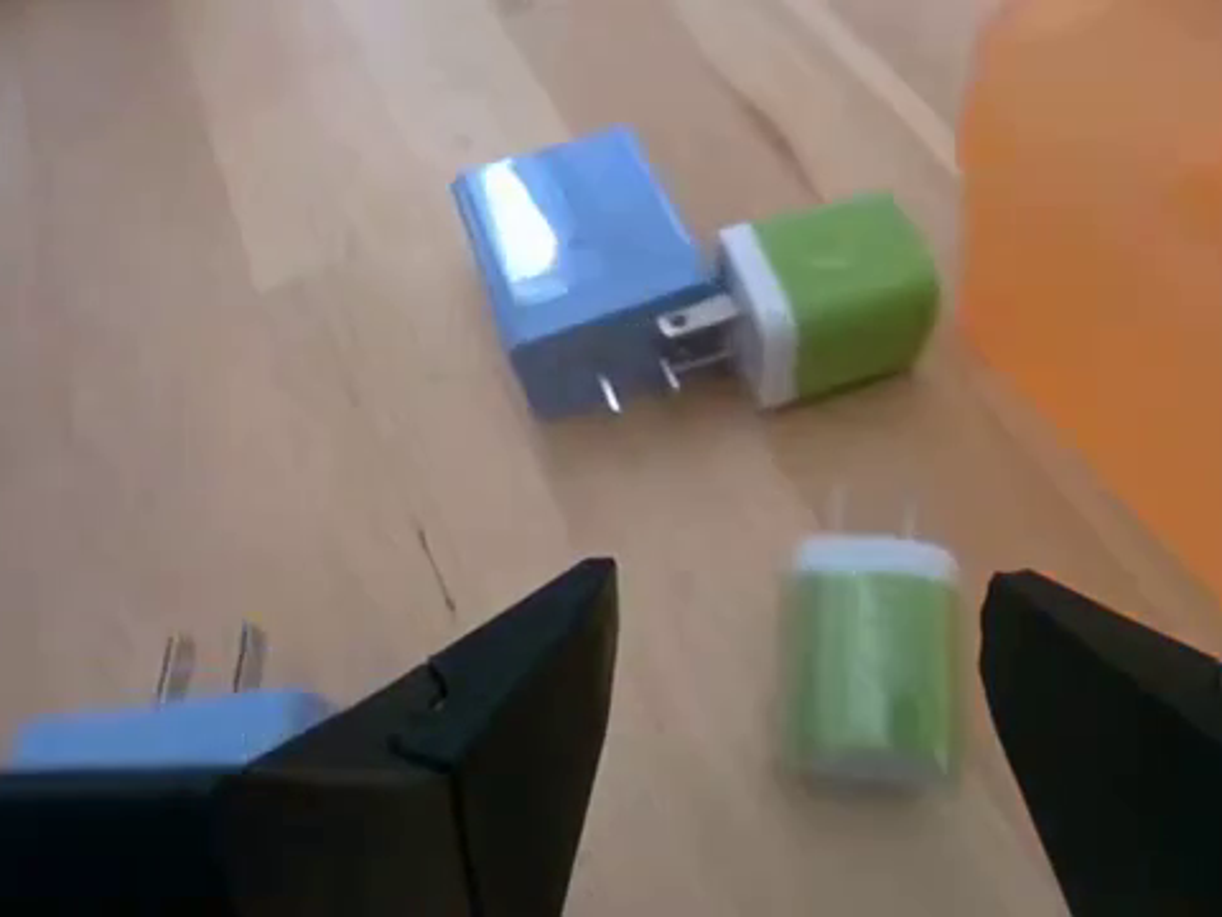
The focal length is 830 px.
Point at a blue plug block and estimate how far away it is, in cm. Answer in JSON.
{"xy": [591, 263], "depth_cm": 17.2}
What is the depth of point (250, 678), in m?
0.158
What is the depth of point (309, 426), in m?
0.187
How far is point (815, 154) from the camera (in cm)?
22.7
